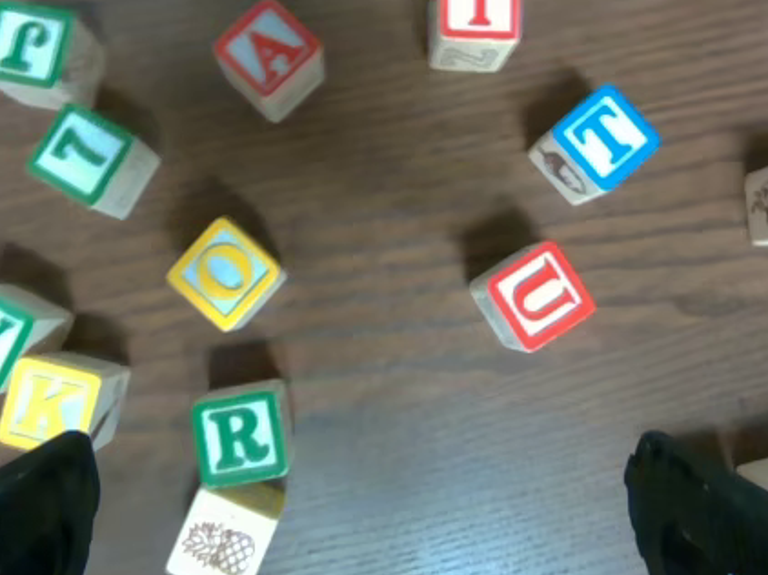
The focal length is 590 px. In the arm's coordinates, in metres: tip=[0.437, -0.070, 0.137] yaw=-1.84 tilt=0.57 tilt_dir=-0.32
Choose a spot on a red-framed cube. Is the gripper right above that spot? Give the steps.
Red-framed cube: at (270, 53)
Going straight down, the gripper lands at: (342, 381)
Offset right in the picture: about -0.028 m
Offset up in the picture: about 0.121 m
Picture right, in the arm's axes = (cos(yaw), sin(yaw)) = (cos(-1.84), sin(-1.84)) = (-0.266, -0.964)
Picture up, in the arm's axes = (-sin(yaw), cos(yaw)) = (0.964, -0.266)
Move = offset right * picture right + offset up * picture up = -0.028 * (-0.266, -0.964) + 0.121 * (0.964, -0.266) = (0.124, -0.005) m
Goal = tip + move = (0.437, -0.070) + (0.124, -0.005) = (0.561, -0.075) m
Distance to move = sqrt(0.124^2 + (-0.005)^2) = 0.124 m
Lined up (within 0.02 m)? 0.124 >= 0.02, so no
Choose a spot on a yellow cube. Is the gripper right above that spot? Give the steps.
Yellow cube: at (226, 273)
Going straight down, the gripper lands at: (342, 381)
Offset right in the picture: about -0.041 m
Offset up in the picture: about 0.040 m
Picture right, in the arm's axes = (cos(yaw), sin(yaw)) = (cos(-1.84), sin(-1.84)) = (-0.266, -0.964)
Picture up, in the arm's axes = (-sin(yaw), cos(yaw)) = (0.964, -0.266)
Move = offset right * picture right + offset up * picture up = -0.041 * (-0.266, -0.964) + 0.040 * (0.964, -0.266) = (0.049, 0.029) m
Goal = tip + move = (0.437, -0.070) + (0.049, 0.029) = (0.486, -0.041) m
Distance to move = sqrt(0.049^2 + 0.029^2) = 0.057 m
Lined up (within 0.02 m)? 0.057 >= 0.02, so no
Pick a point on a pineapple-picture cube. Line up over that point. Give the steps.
Pineapple-picture cube: at (233, 514)
Going straight down, the gripper lands at: (342, 381)
Offset right in the picture: about -0.036 m
Offset up in the picture: about -0.041 m
Picture right, in the arm's axes = (cos(yaw), sin(yaw)) = (cos(-1.84), sin(-1.84)) = (-0.266, -0.964)
Picture up, in the arm's axes = (-sin(yaw), cos(yaw)) = (0.964, -0.266)
Move = offset right * picture right + offset up * picture up = -0.036 * (-0.266, -0.964) + (-0.041) * (0.964, -0.266) = (-0.030, 0.046) m
Goal = tip + move = (0.437, -0.070) + (-0.030, 0.046) = (0.407, -0.024) m
Distance to move = sqrt((-0.030)^2 + 0.046^2) = 0.055 m
Lined up to begin with (within 0.02 m)? 0.055 >= 0.02, so no
